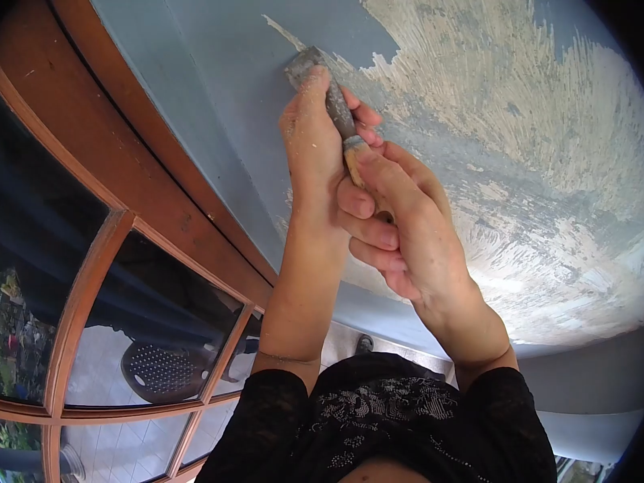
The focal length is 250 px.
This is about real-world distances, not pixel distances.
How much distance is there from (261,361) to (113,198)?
242mm

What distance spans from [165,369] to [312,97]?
1407 mm

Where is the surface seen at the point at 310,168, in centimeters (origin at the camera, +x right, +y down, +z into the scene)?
(-0.7, -4.9, 16.1)

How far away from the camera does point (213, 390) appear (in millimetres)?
452

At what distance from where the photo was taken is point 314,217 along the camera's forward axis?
0.182 m

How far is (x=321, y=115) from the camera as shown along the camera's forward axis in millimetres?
150

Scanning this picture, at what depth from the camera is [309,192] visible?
0.172m

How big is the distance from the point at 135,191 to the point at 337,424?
31.5cm

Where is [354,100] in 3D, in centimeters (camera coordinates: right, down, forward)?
(2.5, -10.1, 15.6)

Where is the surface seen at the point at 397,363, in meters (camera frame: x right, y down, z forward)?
(0.141, 0.217, 0.392)

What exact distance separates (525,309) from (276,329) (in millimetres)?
500

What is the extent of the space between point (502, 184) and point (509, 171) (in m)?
0.019

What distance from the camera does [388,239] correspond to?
0.471 feet

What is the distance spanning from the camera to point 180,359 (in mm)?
1125

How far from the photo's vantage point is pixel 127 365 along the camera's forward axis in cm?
82.8

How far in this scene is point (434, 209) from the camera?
124 mm

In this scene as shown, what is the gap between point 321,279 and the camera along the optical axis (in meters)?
0.218
